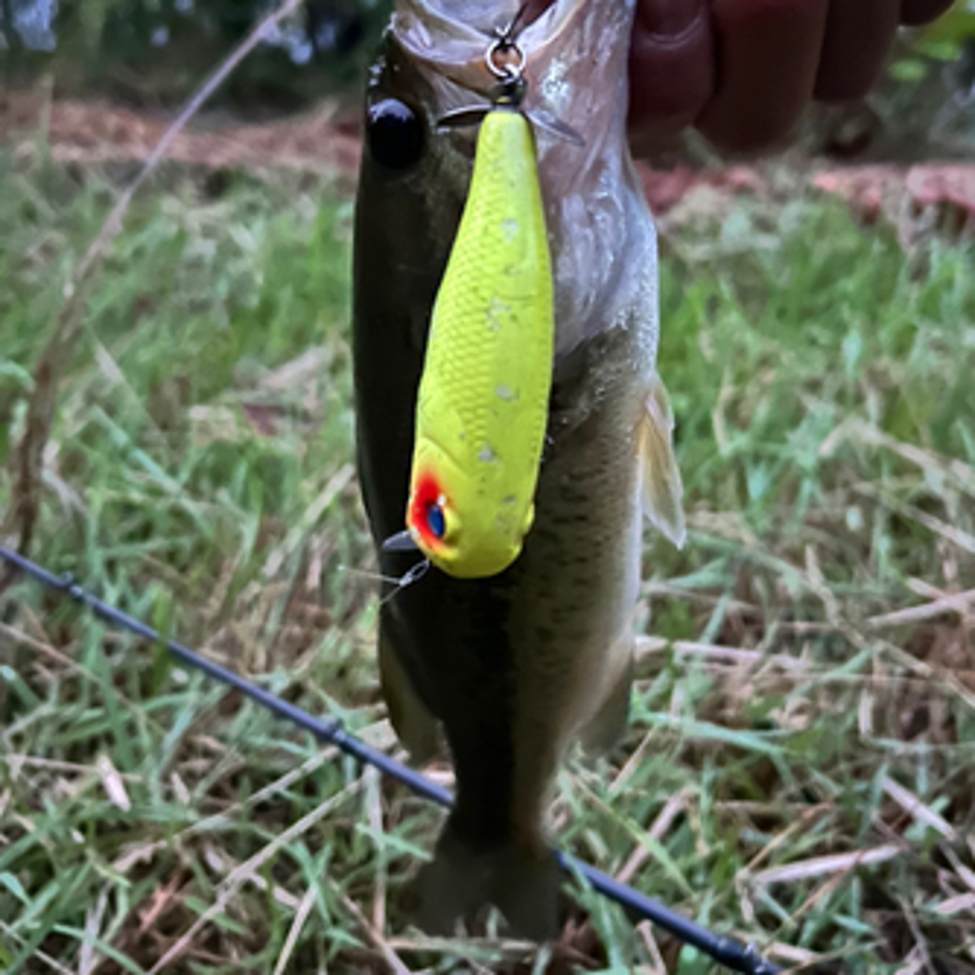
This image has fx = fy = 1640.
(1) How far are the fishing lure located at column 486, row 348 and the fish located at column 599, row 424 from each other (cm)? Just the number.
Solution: 7.1
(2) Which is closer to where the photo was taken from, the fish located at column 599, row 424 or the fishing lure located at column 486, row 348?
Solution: fishing lure
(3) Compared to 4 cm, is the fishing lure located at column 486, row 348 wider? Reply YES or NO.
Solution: NO
